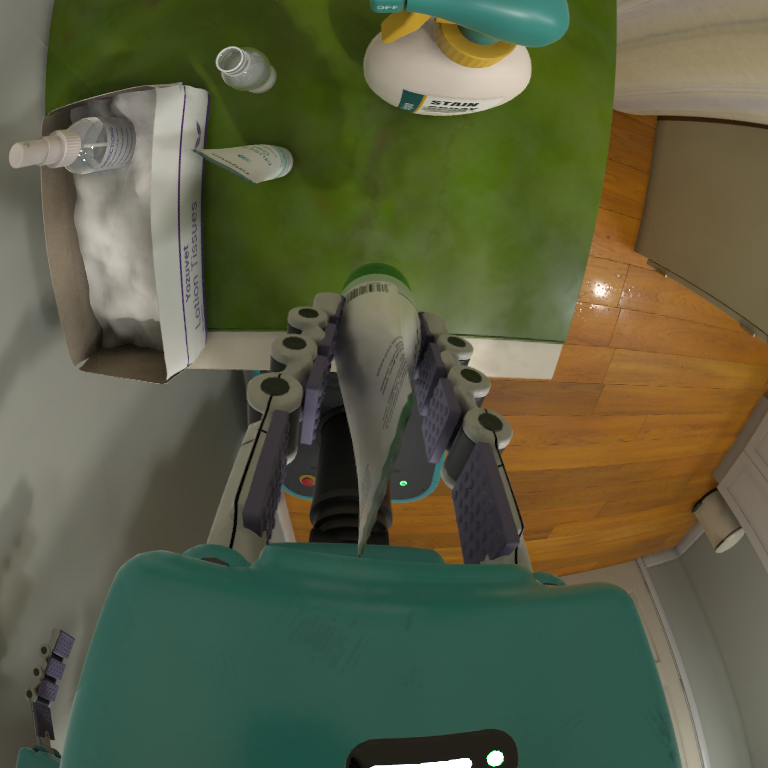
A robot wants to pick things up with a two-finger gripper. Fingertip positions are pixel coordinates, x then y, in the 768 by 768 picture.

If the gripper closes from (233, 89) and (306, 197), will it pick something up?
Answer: No

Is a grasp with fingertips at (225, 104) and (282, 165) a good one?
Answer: No

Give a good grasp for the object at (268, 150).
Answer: [[228, 182], [258, 140]]

